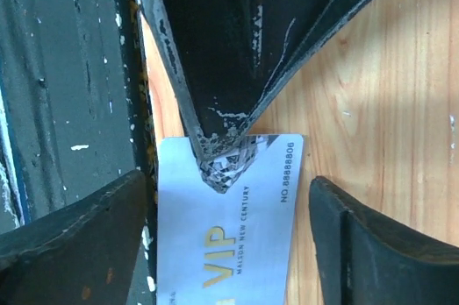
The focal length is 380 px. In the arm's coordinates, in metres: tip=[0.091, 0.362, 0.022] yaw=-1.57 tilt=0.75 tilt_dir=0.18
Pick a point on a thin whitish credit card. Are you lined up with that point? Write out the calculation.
Thin whitish credit card: pixel (223, 230)
Where the gripper would land if it went straight down: (226, 180)
Error right in the picture ≈ -0.002 m
Error up in the picture ≈ -0.020 m
Picture right, in the arm's axes = (cos(yaw), sin(yaw)) = (cos(-1.57), sin(-1.57)) = (0.001, -1.000)
Picture up, in the arm's axes = (-sin(yaw), cos(yaw)) = (1.000, 0.001)
Move = error right × picture right + error up × picture up = -0.002 × (0.001, -1.000) + (-0.020) × (1.000, 0.001) = (-0.020, 0.002) m
New position = tip + move = (0.091, 0.362) + (-0.020, 0.002) = (0.071, 0.364) m
Distance to move = √((-0.020)² + 0.002²) = 0.02010 m
Lined up (within 0.02 m)? 0.02010 ≥ 0.02, so no
